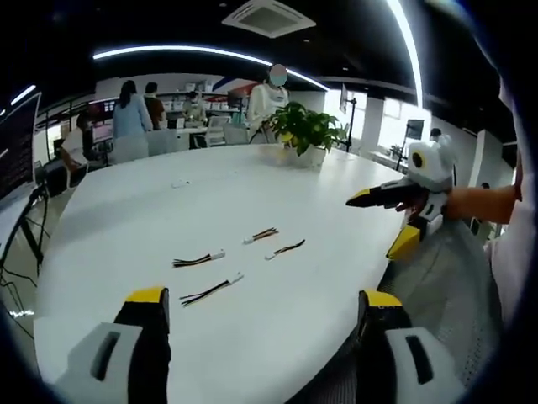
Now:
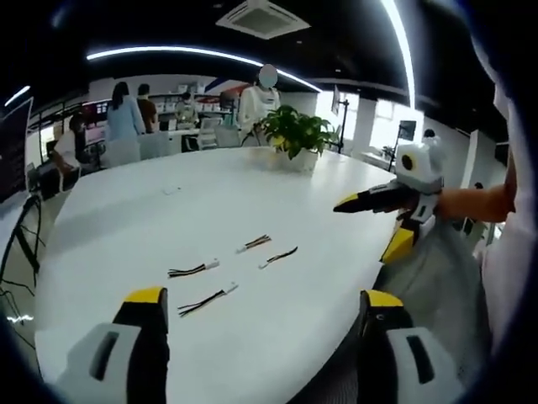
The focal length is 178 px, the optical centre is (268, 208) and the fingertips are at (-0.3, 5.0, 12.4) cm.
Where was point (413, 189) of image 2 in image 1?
[423, 187]
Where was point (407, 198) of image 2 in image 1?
[416, 196]
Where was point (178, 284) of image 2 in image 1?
[182, 274]
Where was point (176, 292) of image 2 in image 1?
[179, 282]
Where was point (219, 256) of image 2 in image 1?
[225, 247]
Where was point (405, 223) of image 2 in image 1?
[413, 221]
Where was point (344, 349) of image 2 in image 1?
[349, 346]
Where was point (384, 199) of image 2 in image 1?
[394, 195]
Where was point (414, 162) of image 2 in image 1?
[424, 160]
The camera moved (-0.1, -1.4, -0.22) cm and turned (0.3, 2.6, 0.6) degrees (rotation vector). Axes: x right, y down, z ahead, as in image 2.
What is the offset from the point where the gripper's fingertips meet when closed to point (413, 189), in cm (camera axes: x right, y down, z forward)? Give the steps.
In image 1: (423, 187)
Lens distortion: too large to triangulate
Depth ≈ 20.3 cm
Right of the camera ≈ 22.1 cm
Down from the camera ≈ -2.8 cm
From the fingertips = (right, down, depth) − fingertips = (22.1, -2.8, 20.3) − (-0.3, 5.0, 12.4) = (22.4, -7.8, 7.9) cm
Between the fingers? no
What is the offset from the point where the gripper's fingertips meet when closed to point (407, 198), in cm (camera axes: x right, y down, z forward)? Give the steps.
In image 1: (416, 196)
Lens distortion: too large to triangulate
Depth ≈ 21.2 cm
Right of the camera ≈ 21.5 cm
Down from the camera ≈ -1.6 cm
From the fingertips = (right, down, depth) − fingertips = (21.5, -1.6, 21.2) − (-0.3, 5.0, 12.4) = (21.8, -6.6, 8.8) cm
Between the fingers? no
